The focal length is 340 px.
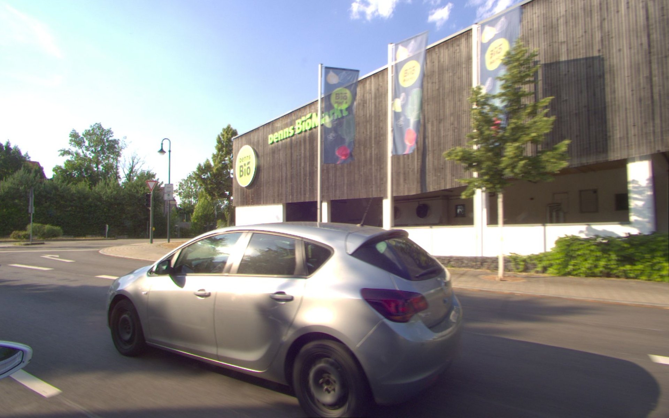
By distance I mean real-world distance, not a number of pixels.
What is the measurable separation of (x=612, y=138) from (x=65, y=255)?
21352 millimetres

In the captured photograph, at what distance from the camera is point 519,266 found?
9786 millimetres

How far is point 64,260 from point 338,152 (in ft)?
38.5

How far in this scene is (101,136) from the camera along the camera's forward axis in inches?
2356

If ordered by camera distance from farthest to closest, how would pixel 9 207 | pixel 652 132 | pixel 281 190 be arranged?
1. pixel 9 207
2. pixel 281 190
3. pixel 652 132

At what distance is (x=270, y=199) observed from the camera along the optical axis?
2387cm

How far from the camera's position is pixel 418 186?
49.1 feet

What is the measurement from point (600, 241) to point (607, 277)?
890 millimetres

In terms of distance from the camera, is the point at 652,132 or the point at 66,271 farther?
the point at 66,271

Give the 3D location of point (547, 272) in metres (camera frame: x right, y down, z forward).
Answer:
(5.88, 1.52, 9.46)

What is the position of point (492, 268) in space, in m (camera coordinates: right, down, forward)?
(4.68, 1.52, 10.14)

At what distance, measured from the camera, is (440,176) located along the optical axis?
46.3ft

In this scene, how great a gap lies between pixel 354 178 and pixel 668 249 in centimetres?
1226

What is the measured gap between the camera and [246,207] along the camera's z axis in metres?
26.9

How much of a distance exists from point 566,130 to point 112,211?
4392cm

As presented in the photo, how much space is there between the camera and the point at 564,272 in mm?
9077

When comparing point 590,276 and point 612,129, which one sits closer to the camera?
point 590,276

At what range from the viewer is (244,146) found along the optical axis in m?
27.1

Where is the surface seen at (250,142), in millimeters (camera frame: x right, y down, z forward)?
(-6499, -5374, 26355)

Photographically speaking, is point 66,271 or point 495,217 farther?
point 495,217

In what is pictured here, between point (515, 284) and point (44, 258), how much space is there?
17.2m

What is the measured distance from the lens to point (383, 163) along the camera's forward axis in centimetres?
1642

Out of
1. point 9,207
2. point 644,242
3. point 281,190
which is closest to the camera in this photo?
point 644,242
